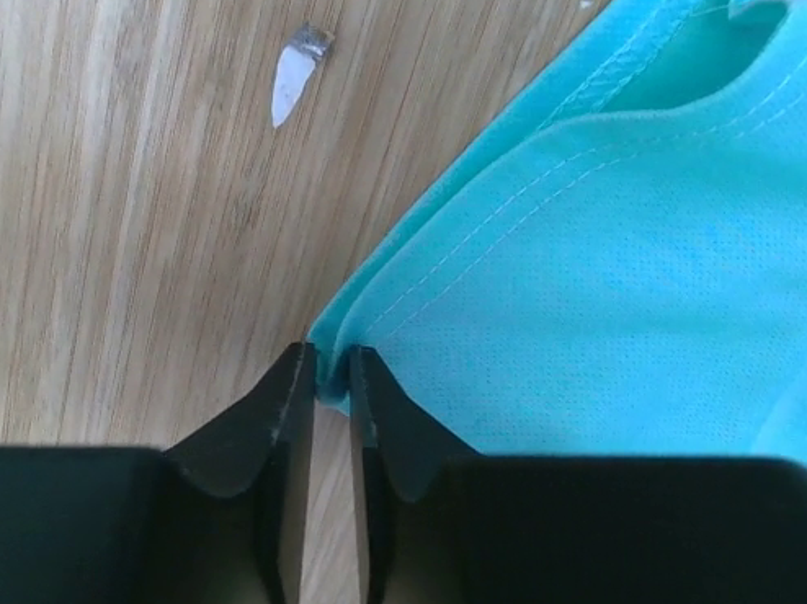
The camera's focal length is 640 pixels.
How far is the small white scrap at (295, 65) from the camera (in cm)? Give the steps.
Actual size ≈ 1.7 cm
Edges: (271, 105), (318, 30)
Size in pixels = sqrt((318 - 271)^2 + (105 - 30)^2) = 89 px
Distance = focal length * actual size / size in pixels = 640 * 1.7 / 89 = 12.2 cm
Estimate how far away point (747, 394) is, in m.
0.168
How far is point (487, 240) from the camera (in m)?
0.143
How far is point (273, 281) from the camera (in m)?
0.145
